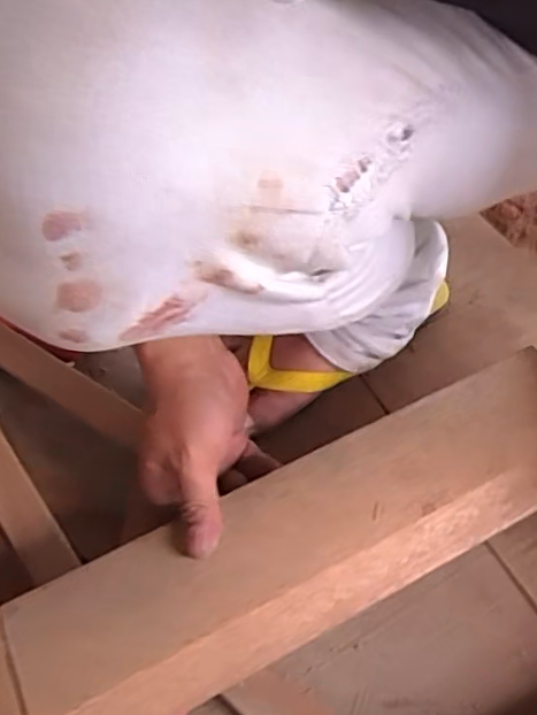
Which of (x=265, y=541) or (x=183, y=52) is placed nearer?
(x=183, y=52)

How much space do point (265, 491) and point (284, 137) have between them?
0.267 meters

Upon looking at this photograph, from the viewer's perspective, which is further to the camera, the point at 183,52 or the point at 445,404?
the point at 445,404

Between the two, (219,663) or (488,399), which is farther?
(488,399)

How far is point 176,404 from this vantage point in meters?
0.400

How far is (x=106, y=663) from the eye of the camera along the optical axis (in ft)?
1.202

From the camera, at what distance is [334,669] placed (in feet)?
1.366

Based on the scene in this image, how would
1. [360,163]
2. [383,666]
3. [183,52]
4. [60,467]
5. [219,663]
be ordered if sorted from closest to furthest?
[183,52] → [360,163] → [219,663] → [383,666] → [60,467]

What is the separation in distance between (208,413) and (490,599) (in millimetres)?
218

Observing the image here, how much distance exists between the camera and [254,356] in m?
0.512

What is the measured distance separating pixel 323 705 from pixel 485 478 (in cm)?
16.9

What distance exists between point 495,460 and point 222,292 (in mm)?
268

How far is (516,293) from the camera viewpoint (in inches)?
22.66

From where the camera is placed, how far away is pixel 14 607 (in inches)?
15.00

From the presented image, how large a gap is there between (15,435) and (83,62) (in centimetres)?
42.6

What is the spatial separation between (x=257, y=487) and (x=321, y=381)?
0.118 meters

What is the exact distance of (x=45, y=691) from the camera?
358 mm

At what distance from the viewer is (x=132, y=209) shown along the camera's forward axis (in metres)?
0.172

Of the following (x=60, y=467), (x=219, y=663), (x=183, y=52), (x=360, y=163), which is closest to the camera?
(x=183, y=52)

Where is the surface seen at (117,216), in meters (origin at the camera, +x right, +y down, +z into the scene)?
(-0.038, -0.035, 0.172)

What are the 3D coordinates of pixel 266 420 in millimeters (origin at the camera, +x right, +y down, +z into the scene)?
(-1, 47, 501)

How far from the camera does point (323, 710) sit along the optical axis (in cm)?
39.9

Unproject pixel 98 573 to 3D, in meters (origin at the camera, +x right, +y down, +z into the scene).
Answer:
(-0.098, 0.125, 0.392)
